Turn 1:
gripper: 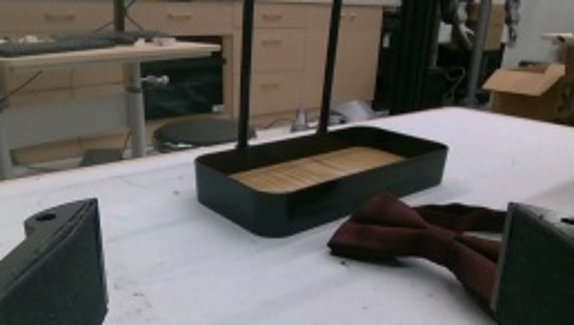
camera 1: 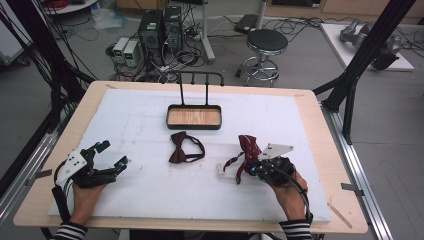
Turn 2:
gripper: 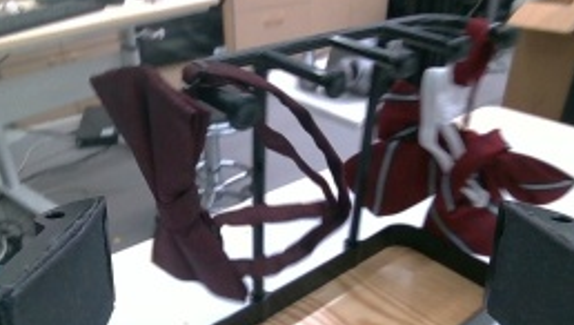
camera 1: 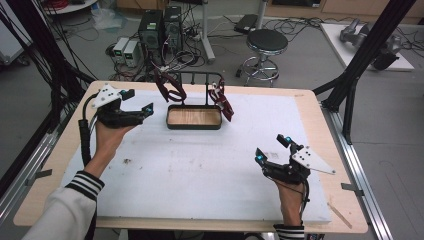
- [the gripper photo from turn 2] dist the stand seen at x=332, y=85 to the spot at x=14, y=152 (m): 2.22
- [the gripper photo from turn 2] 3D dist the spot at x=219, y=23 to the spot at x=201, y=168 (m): 1.60
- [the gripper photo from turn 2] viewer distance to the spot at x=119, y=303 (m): 0.34
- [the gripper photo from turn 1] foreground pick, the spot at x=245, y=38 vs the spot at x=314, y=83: spot at x=245, y=38
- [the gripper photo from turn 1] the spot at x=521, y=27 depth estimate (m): 4.09
